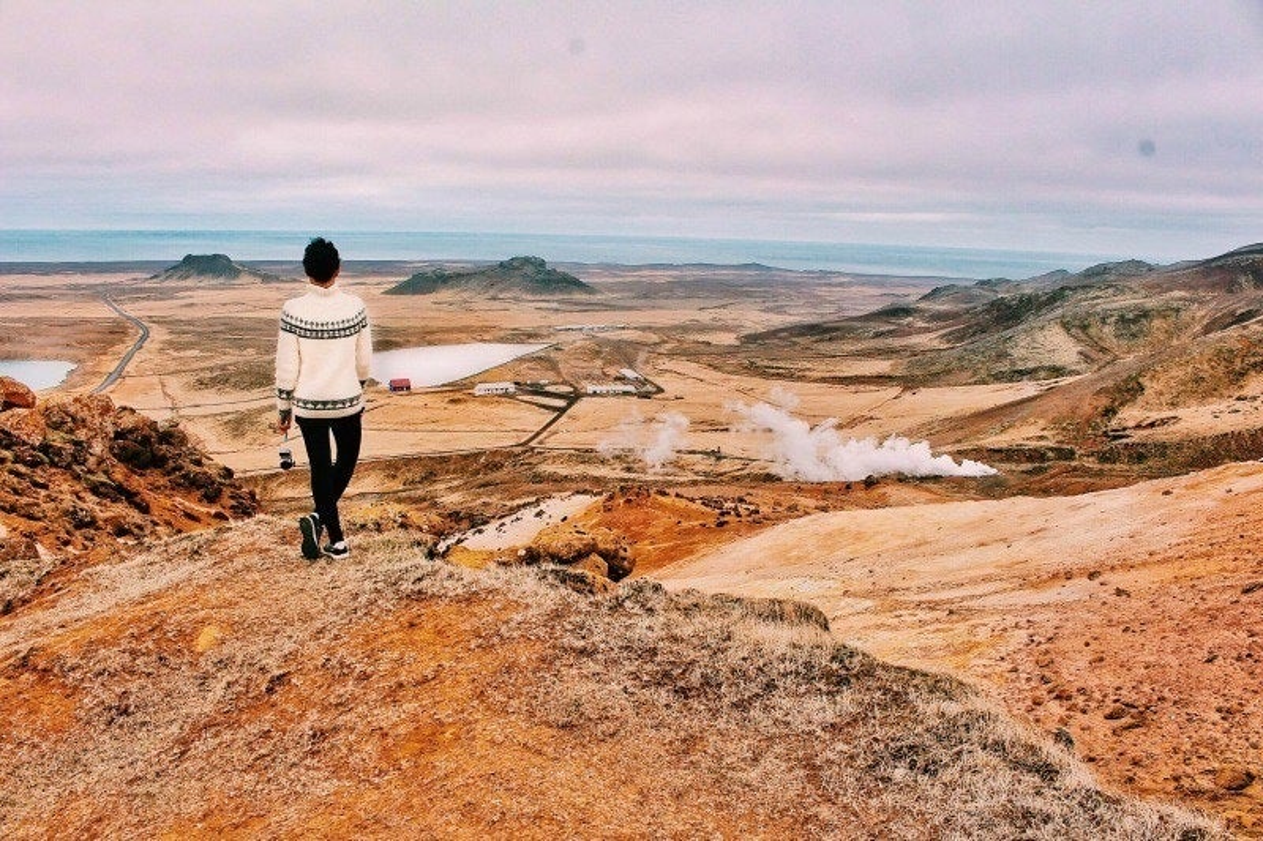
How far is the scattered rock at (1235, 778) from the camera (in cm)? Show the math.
Endpoints: (1215, 776), (1254, 781)
Real size ≈ 29.1 cm
Size in pixels = sqrt((1254 - 1215)^2 + (781 - 776)^2) = 39 px
Focal length ≈ 800 px
Depth = focal length * real size / size in pixels = 800 * 29.1 / 39 = 596.9 cm
